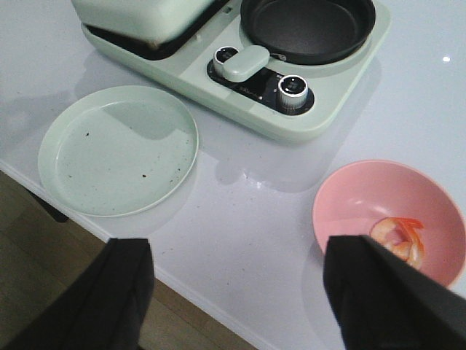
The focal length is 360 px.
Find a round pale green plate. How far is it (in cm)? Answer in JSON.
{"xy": [119, 151], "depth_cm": 43.7}
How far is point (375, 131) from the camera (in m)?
0.448
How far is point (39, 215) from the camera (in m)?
1.306
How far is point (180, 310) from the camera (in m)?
1.069
